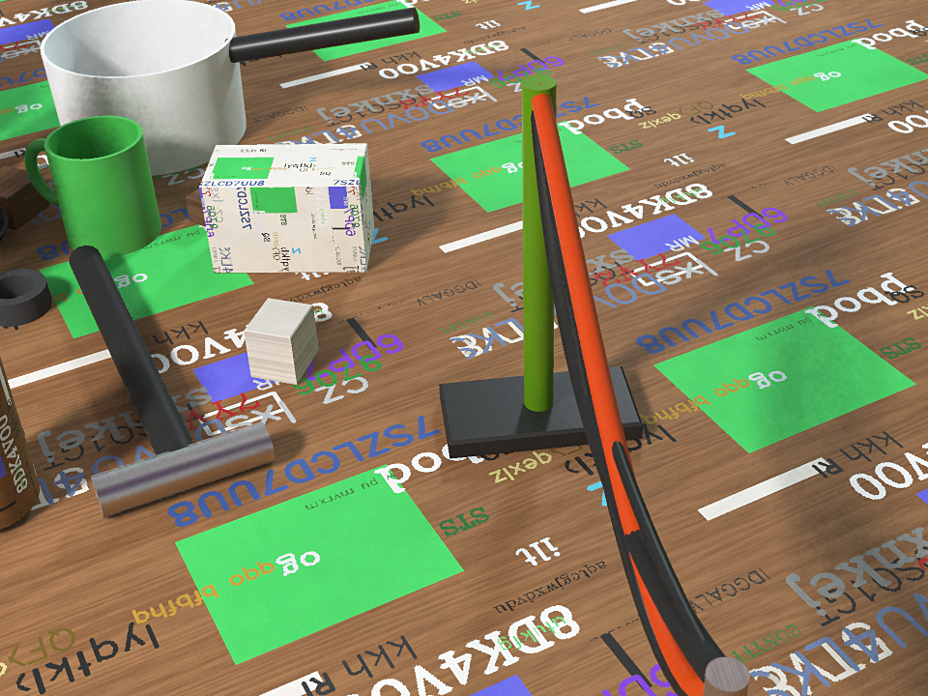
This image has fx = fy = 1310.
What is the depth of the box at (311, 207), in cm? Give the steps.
Real size ≈ 12.9 cm
Edge pixels: (203, 209), (372, 207)
Size in the image = √((372 − 203)² + (209 − 207)²) = 169 px
Depth = focal length × real size / size in the image = 1310 × 12.9 / 169 = 100.0 cm
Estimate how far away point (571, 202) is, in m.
0.679
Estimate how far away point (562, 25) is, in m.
1.385
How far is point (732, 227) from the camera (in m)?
1.053
